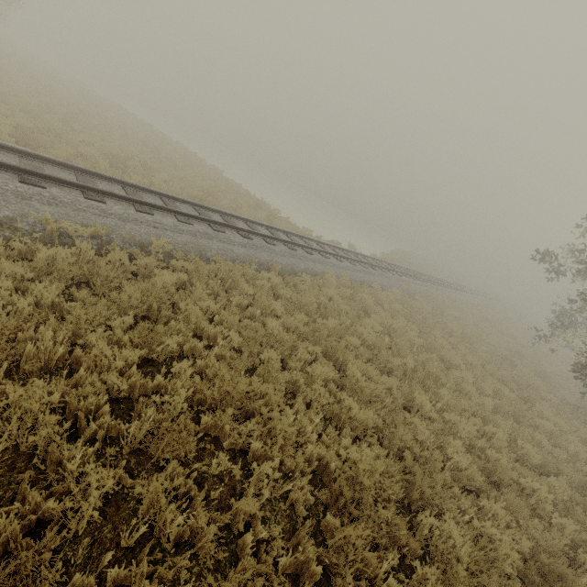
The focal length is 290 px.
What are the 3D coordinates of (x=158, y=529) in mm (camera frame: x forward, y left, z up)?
(2980, 1374, -2398)

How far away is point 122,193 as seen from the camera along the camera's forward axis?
29.7 feet

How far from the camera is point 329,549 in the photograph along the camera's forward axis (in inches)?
144

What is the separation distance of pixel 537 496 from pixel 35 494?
27.0 feet

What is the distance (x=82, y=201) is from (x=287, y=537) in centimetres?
830

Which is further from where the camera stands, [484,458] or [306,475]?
[484,458]

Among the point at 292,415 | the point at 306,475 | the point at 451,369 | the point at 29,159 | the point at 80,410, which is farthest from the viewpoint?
the point at 451,369

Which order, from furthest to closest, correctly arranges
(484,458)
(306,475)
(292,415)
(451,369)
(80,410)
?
1. (451,369)
2. (484,458)
3. (292,415)
4. (306,475)
5. (80,410)

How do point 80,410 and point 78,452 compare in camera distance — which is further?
point 80,410

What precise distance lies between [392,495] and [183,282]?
20.0 feet

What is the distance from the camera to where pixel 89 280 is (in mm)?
5918

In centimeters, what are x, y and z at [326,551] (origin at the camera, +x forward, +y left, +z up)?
(362, -40, -319)

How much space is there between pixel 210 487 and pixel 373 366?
16.9 feet

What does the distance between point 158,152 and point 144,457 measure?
19877 millimetres

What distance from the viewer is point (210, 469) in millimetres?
3834

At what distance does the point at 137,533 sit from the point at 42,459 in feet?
4.34

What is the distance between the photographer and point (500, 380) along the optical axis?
1208 centimetres

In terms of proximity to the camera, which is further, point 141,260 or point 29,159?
point 29,159

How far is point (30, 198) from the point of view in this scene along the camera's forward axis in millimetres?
6484

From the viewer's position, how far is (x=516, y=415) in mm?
9242

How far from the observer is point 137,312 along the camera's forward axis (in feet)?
17.6
